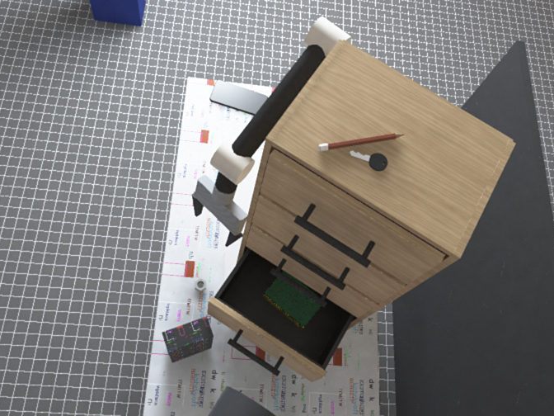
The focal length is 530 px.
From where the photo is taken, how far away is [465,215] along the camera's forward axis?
0.666 metres

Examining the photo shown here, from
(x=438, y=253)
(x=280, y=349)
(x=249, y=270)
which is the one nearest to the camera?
(x=438, y=253)

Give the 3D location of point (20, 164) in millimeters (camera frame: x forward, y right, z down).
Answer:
(1983, -952, -160)

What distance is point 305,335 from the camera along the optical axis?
3.590 ft

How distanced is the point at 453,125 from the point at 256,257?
556mm

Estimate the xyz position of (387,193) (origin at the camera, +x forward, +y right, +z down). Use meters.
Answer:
(0.662, 0.137, -0.018)

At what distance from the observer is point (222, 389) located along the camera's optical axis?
3.834ft

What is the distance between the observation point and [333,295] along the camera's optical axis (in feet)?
3.177

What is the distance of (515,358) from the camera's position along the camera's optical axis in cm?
115.7

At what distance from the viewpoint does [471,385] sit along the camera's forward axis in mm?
1338

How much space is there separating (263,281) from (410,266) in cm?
47.4

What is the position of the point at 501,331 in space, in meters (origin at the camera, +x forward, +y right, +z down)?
(1.222, 0.518, 0.284)

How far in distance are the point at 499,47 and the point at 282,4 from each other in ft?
3.450

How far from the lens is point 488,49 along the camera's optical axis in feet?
8.238

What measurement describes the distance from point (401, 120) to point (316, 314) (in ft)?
1.759

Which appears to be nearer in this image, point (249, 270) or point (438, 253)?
point (438, 253)

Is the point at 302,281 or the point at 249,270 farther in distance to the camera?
the point at 249,270

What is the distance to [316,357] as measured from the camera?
1.081m

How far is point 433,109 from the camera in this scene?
0.720 meters

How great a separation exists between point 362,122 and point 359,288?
29.9cm

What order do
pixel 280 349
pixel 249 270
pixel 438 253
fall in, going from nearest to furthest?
pixel 438 253
pixel 280 349
pixel 249 270

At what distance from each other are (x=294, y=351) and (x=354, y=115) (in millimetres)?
472
